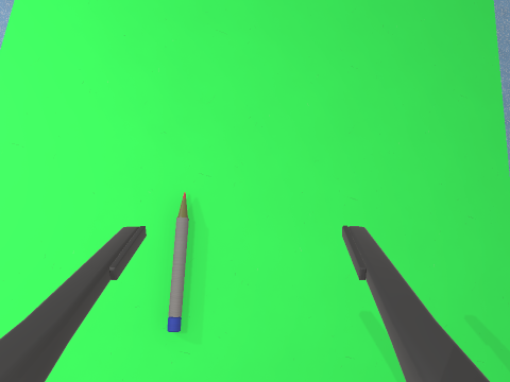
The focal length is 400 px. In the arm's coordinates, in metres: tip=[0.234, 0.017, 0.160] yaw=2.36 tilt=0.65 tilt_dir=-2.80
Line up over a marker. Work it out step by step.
Marker: pixel (179, 268)
Going straight down, the gripper lands at: (180, 263)
Offset right in the image ~ -0.001 m
Offset up in the image ~ -0.004 m
Image right, in the arm's axes = (cos(yaw), sin(yaw)) = (cos(2.36), sin(2.36)) = (-0.710, 0.704)
Image up, in the arm's axes = (-sin(yaw), cos(yaw)) = (-0.704, -0.710)
Move = offset right * image right + offset up * image up = -0.001 * (-0.710, 0.704) + (-0.004) * (-0.704, -0.710) = (0.004, 0.002) m
Goal = tip + move = (0.234, 0.017) + (0.004, 0.002) = (0.238, 0.019) m
Distance to move = sqrt(0.004**2 + 0.002**2) = 0.004 m
Lined up already (within 0.02 m)? 0.004 < 0.02, so yes
